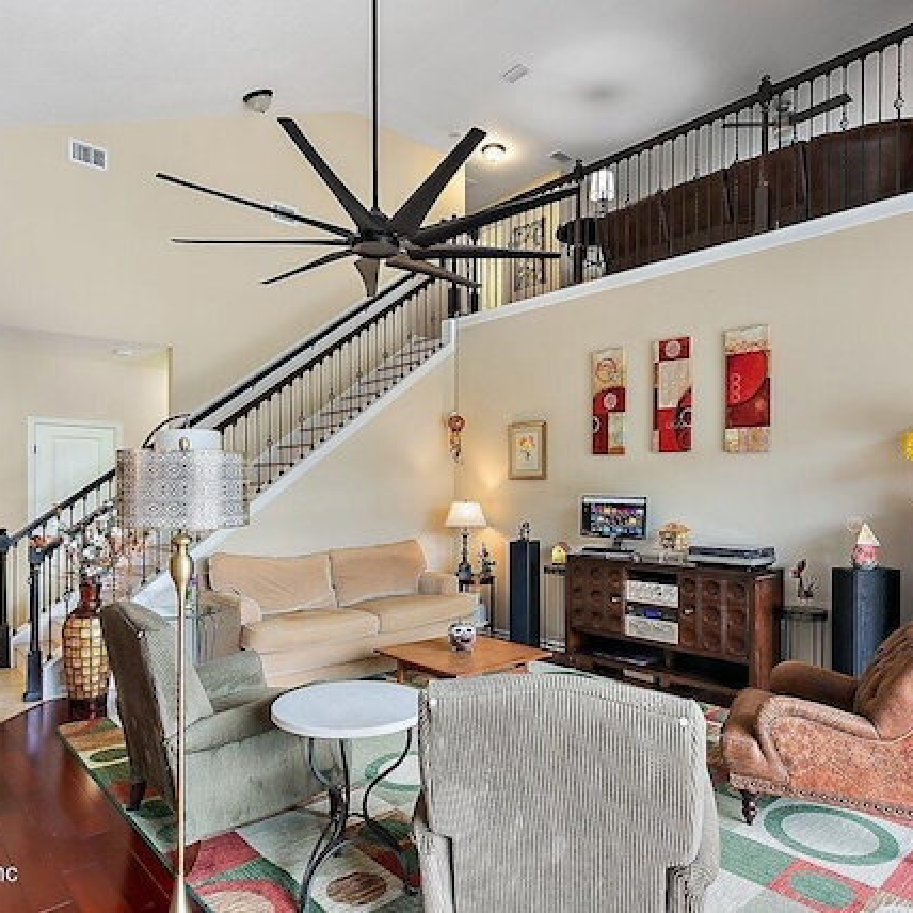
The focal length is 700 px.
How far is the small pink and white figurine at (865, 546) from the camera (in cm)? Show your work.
Edge pixels: (867, 523), (863, 569)
True size ≈ 28.1 cm
Apparent size = √((867 − 863)² + (569 − 523)²) = 46 px
Depth = focal length × true size / apparent size = 700 × 28.1 / 46 = 427.6 cm
